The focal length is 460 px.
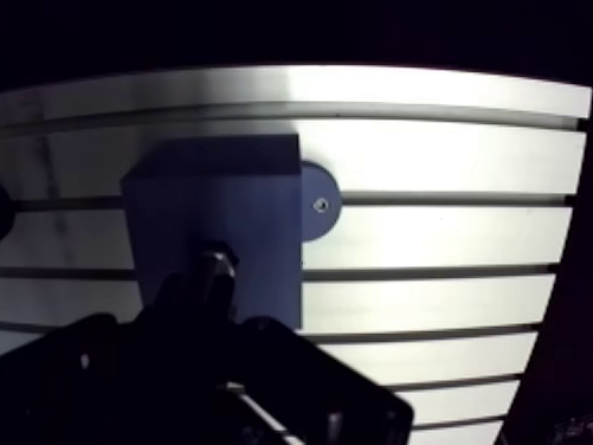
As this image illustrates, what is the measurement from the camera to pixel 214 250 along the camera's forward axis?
0.182 m

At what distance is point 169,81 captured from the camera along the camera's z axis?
0.225 meters

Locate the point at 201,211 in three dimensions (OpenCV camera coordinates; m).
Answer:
(-0.038, -0.005, 0.181)

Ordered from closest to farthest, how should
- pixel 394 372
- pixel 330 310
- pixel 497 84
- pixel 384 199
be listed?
pixel 497 84 → pixel 384 199 → pixel 330 310 → pixel 394 372

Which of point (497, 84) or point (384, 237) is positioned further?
point (384, 237)

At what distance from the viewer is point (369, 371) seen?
0.308m

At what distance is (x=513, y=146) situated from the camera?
0.786 feet

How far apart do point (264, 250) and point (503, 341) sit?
0.212m

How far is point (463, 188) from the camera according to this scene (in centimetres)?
25.0

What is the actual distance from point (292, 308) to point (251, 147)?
77mm

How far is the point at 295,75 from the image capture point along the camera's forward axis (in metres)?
0.225

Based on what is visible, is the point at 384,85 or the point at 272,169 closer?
the point at 272,169

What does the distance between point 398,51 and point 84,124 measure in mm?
180

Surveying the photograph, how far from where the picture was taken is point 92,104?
0.749ft

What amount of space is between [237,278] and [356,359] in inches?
5.78

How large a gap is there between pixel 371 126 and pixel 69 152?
173mm

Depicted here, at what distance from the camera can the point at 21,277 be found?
10.88 inches

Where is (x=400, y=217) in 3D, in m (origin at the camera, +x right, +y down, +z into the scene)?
(0.060, -0.003, 0.258)

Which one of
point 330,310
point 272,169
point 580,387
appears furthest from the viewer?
point 580,387

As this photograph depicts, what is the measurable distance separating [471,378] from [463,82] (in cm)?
22.4

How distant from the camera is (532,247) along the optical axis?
267 millimetres

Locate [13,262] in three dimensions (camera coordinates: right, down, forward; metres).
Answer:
(-0.196, 0.026, 0.270)
